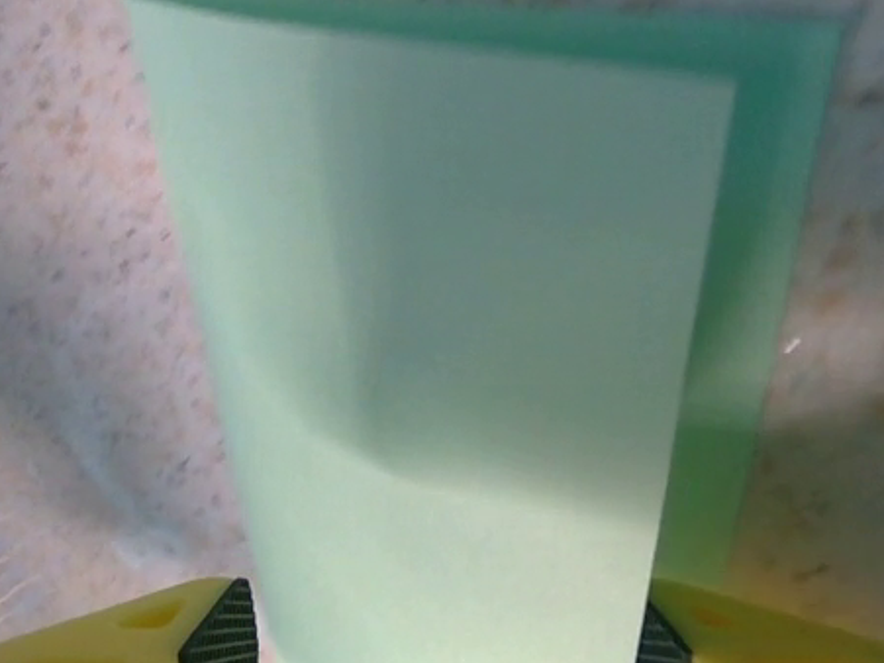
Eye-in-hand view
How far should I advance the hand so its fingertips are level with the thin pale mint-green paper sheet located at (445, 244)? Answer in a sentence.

The forward distance from the fingertips along the approach axis to the thin pale mint-green paper sheet located at (445, 244) is 2 cm.

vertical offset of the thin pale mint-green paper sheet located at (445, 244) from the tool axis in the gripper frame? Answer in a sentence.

The up/down move of the end effector in its own frame that lines it up with the thin pale mint-green paper sheet located at (445, 244) is 4 cm up.

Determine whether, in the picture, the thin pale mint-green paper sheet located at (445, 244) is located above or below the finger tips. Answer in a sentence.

In the picture, the thin pale mint-green paper sheet located at (445, 244) is above the finger tips.

